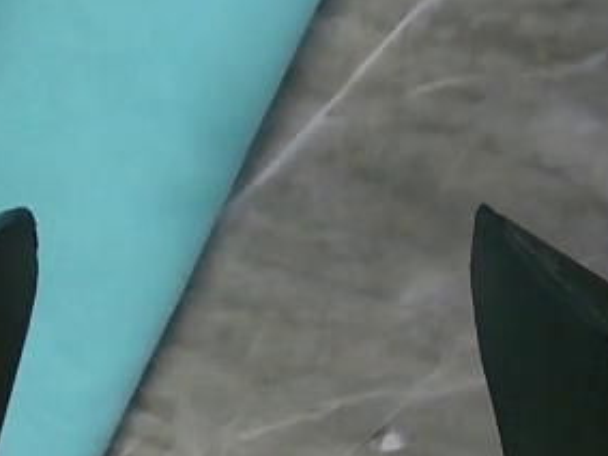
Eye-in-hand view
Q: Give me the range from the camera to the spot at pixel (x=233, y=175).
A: I'd say 8.5 inches.
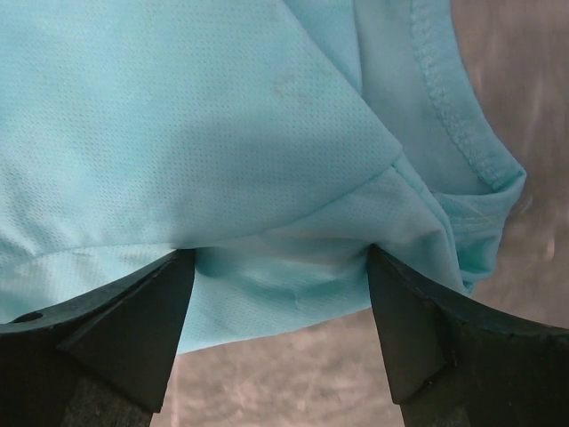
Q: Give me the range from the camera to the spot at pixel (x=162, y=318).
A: I'd say 4.4 inches.
